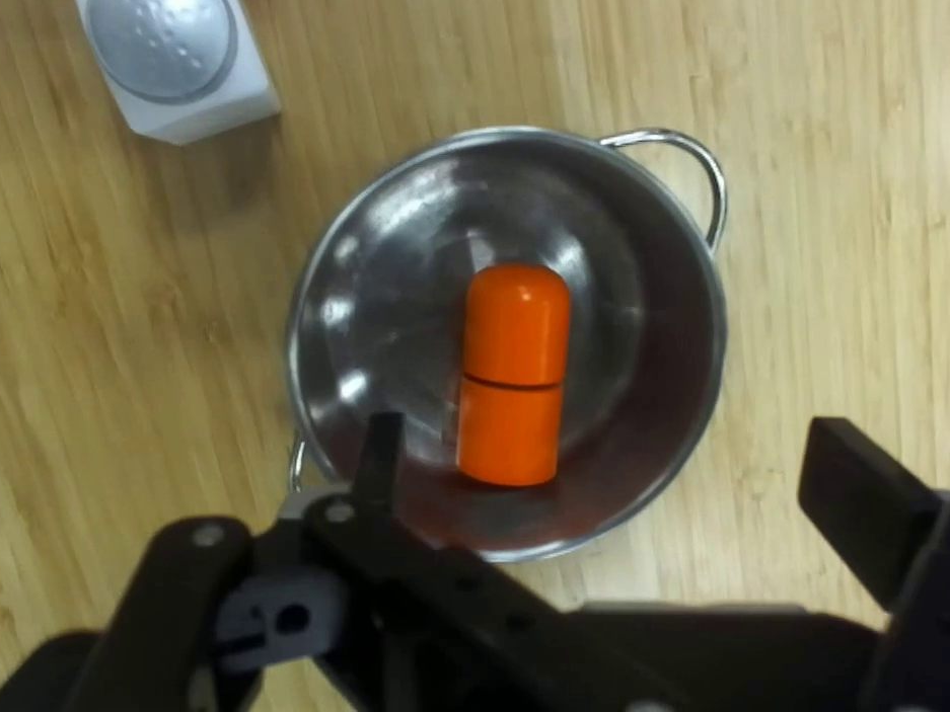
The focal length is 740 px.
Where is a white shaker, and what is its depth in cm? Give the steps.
Position in the image: (167, 29)
Endpoints: (105, 76), (246, 21)
Size in pixels = sqrt((246 - 105)**2 + (76 - 21)**2) = 151 px
Actual size ~ 3.4 cm
Depth = focal length * actual size / size in pixels = 740 * 3.4 / 151 = 16.7 cm
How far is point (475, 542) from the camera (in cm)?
21.7
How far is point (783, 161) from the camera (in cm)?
25.4
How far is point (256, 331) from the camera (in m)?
0.248
